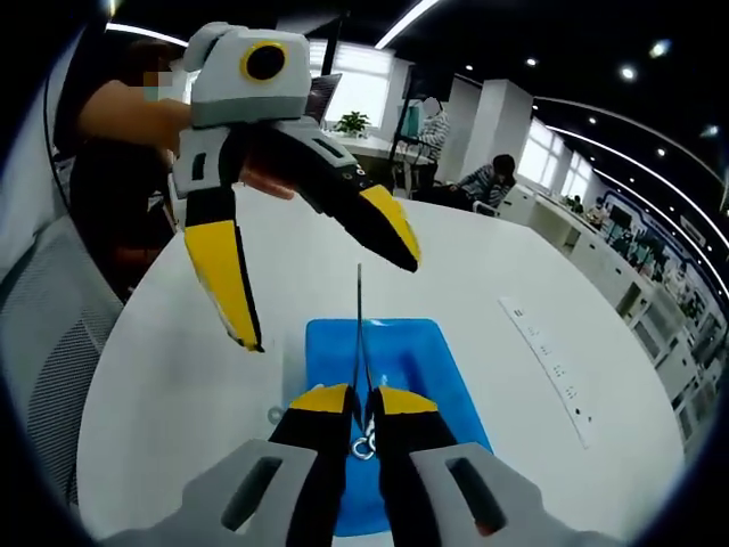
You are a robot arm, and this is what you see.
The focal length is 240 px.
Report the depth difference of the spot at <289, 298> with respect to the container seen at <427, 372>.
approx. 0.070 m
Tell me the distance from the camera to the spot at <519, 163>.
approx. 3.756 m
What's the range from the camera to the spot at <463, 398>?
approx. 0.165 m
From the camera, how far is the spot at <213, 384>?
approx. 0.174 m
